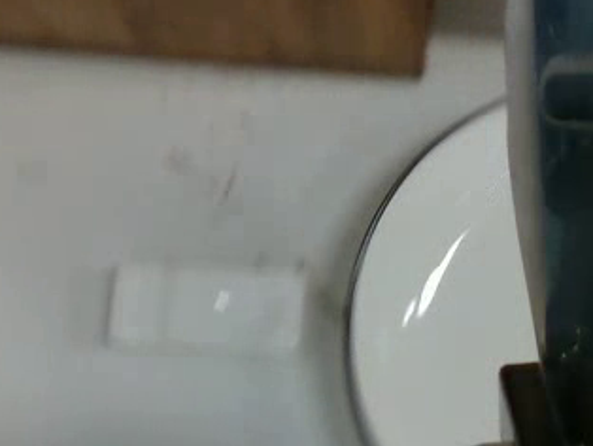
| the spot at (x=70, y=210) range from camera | 0.467 meters. |
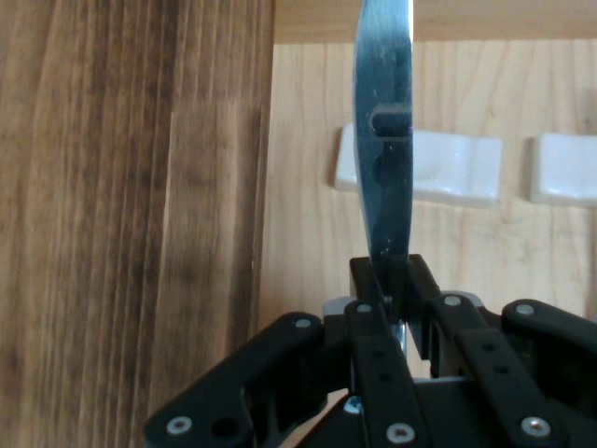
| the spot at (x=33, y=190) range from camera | 0.313 meters. |
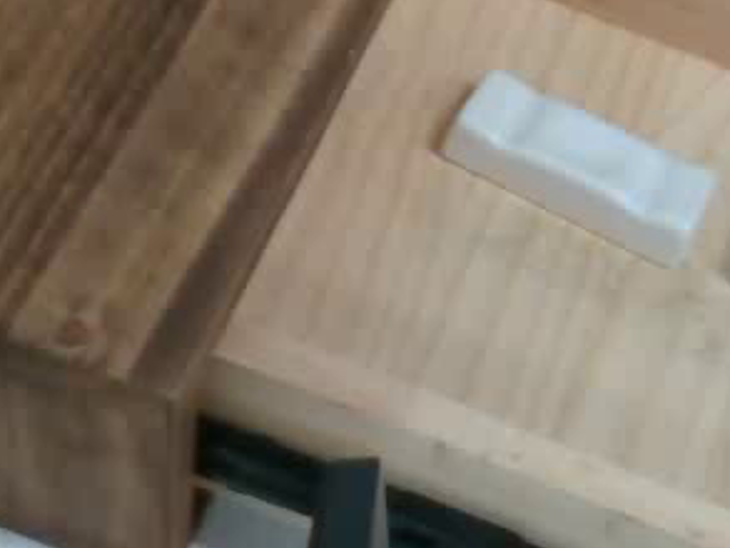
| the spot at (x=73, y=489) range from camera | 0.481 meters. |
